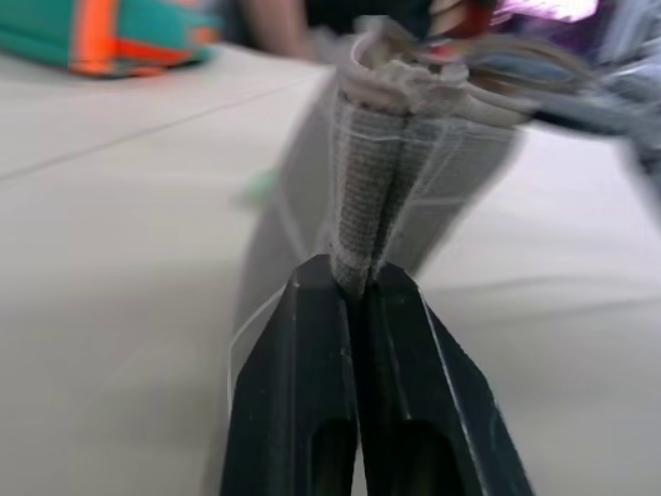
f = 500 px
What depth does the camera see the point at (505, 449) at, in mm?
60 mm, roughly.
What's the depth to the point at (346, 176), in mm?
Close to 70 mm.
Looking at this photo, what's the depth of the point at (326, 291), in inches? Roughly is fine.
I'd say 3 in.
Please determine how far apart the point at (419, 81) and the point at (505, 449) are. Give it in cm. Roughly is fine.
Somewhere around 5 cm.
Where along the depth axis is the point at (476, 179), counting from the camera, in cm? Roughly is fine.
That's 8 cm.
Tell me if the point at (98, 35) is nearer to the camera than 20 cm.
no
